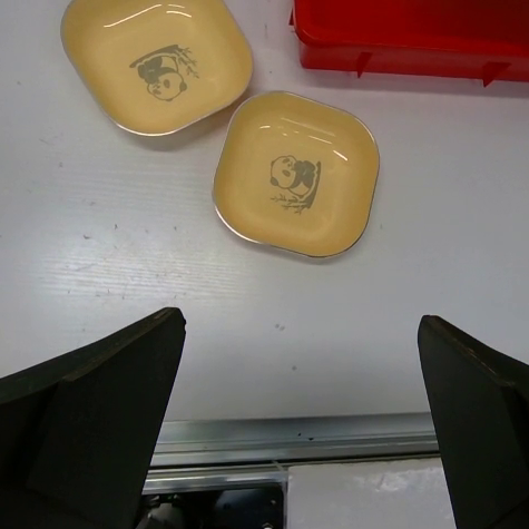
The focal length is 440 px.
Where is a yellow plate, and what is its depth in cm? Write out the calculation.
Position in the image: (162, 66)
Edges: (75, 67), (252, 67)
Span in the image = 252 − 75 = 177 px
Physical span ≈ 15.2 cm
Depth = focal length × physical span ÷ span in the image = 440 × 15.2 ÷ 177 = 37.8 cm
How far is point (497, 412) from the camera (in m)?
0.08
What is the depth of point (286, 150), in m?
0.42
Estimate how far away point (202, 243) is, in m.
0.40
